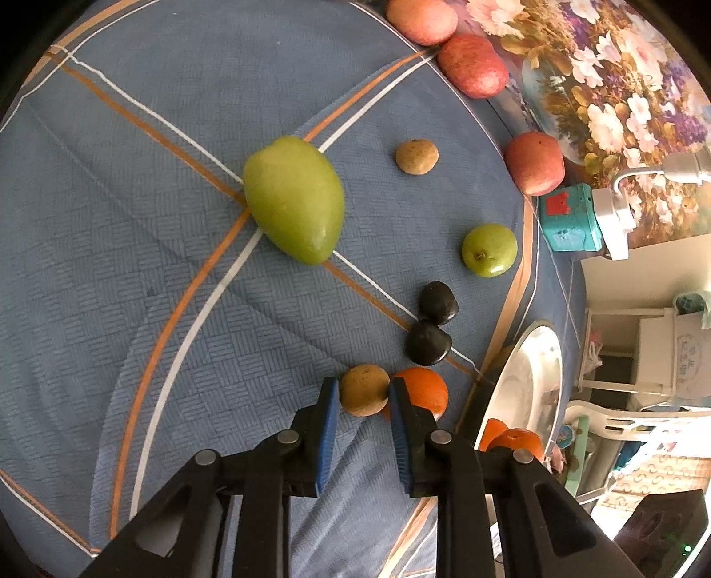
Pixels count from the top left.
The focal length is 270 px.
[request] Relative to pixel (339,471), how far back does pixel (582,299) sit? Spell it out.
[reply] thirteen inches
[request] Given pixel (343,263) and pixel (251,231), return the one farther from the camera.
[reply] pixel (343,263)
[request] Give me the range from the camera to pixel (496,385). Spell it out.
[reply] six inches
[request] How far away from the viewer does pixel (374,163) sit? Spell it out.
[reply] five inches
